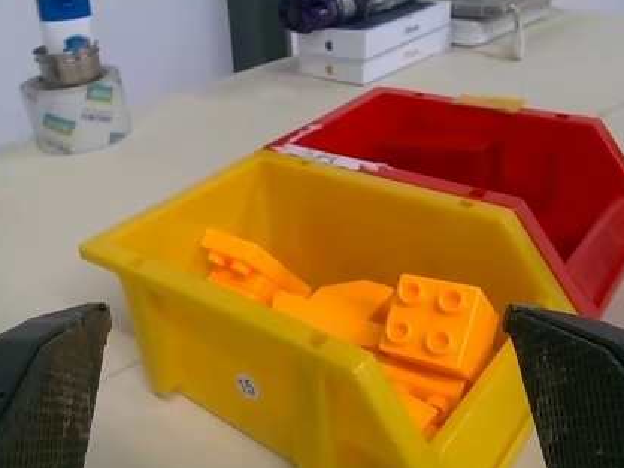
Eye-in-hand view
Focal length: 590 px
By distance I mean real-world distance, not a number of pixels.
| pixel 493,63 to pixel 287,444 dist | 59.0 cm. |
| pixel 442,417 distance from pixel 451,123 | 21.0 cm. |
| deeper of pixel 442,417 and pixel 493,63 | Pixel 493,63. |
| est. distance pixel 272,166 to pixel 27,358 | 24.4 cm. |
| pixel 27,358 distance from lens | 7.0 cm. |
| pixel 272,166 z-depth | 30.9 cm. |
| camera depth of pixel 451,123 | 37.0 cm. |
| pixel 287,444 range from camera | 22.4 cm. |
